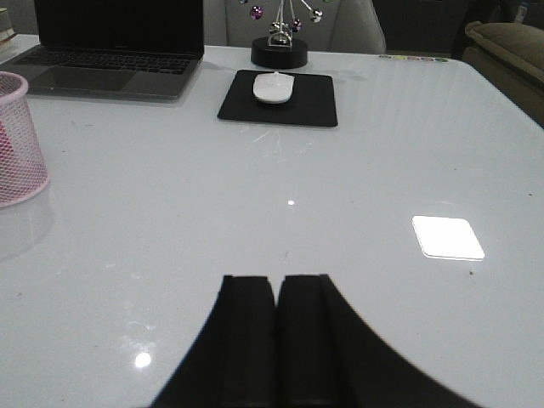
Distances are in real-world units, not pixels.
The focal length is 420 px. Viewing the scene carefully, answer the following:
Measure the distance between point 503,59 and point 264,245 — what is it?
1.321 meters

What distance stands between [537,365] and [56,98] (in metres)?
0.628

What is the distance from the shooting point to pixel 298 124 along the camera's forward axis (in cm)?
56.1

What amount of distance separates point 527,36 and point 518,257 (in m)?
1.248

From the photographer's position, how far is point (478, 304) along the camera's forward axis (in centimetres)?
31.6

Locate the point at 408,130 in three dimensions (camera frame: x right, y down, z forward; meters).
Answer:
(0.186, -0.085, 0.563)

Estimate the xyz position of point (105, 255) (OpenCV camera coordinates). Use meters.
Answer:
(-0.133, 0.050, 0.341)

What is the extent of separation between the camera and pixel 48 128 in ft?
1.701

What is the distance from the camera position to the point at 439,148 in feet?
1.721

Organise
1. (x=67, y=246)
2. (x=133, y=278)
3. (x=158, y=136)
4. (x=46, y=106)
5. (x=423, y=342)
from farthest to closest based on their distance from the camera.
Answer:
1. (x=46, y=106)
2. (x=158, y=136)
3. (x=67, y=246)
4. (x=133, y=278)
5. (x=423, y=342)

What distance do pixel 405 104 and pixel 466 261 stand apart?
343 millimetres

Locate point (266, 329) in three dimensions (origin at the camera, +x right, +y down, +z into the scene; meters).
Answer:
(-0.001, 0.030, 0.093)

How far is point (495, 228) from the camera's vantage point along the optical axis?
1.294 feet

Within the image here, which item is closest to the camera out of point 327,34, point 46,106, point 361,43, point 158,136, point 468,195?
point 468,195

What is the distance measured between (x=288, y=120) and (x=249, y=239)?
251 millimetres

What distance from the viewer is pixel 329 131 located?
55.0 centimetres

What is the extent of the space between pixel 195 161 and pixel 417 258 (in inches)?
10.02

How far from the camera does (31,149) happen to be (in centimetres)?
39.0

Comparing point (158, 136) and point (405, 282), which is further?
point (158, 136)

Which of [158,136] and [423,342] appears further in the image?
[158,136]

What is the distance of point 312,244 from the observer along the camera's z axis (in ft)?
1.193

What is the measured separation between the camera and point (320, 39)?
0.976m
